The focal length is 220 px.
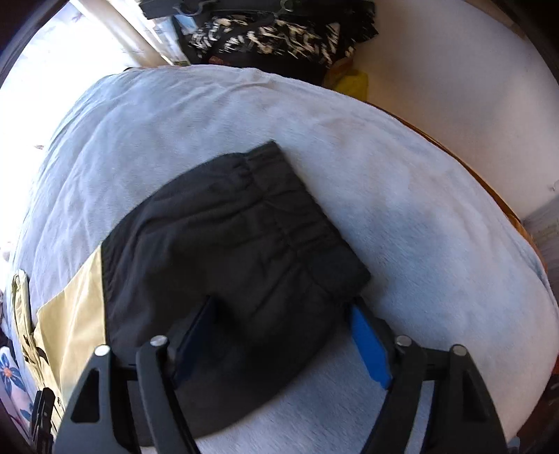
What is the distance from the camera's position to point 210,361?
0.094 m

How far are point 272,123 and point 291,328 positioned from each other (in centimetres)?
13.4

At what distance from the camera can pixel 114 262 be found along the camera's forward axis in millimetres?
135

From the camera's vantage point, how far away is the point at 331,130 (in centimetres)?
12.9

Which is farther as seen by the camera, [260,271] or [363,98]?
[363,98]

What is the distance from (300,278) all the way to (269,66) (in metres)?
0.479

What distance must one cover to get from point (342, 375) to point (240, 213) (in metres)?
0.100

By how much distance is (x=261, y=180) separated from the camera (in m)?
0.119

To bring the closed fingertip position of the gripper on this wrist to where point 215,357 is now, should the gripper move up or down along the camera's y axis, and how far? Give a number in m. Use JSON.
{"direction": "down", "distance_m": 0.024}

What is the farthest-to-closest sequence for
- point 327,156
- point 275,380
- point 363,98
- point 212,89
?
point 363,98, point 212,89, point 327,156, point 275,380

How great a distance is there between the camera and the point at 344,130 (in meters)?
0.129

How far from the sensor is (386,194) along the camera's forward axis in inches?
4.27

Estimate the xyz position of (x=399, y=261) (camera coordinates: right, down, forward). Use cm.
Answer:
(6.1, 1.1, 9.6)

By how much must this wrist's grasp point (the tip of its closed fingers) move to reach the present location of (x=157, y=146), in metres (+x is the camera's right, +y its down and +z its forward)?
(-0.114, -0.123, 0.031)

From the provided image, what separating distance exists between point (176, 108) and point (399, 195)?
0.701 feet

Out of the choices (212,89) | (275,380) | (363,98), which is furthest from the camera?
(363,98)

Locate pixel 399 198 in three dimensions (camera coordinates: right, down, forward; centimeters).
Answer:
(6.8, -2.4, 10.7)

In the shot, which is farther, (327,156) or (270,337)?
(327,156)

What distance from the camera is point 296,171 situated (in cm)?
12.0

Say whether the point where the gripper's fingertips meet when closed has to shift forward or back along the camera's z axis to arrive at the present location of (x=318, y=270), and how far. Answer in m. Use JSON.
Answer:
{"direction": "back", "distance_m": 0.031}

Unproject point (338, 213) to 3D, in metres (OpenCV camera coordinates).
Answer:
(0.031, -0.014, 0.109)

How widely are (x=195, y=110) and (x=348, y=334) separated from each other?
211 mm

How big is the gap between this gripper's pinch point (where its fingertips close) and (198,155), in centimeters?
11.9

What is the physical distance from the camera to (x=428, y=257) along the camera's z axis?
9.4 cm

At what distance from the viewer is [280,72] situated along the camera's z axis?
37.5 centimetres

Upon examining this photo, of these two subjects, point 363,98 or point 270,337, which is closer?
point 270,337

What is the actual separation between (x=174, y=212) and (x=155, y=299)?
0.179 feet
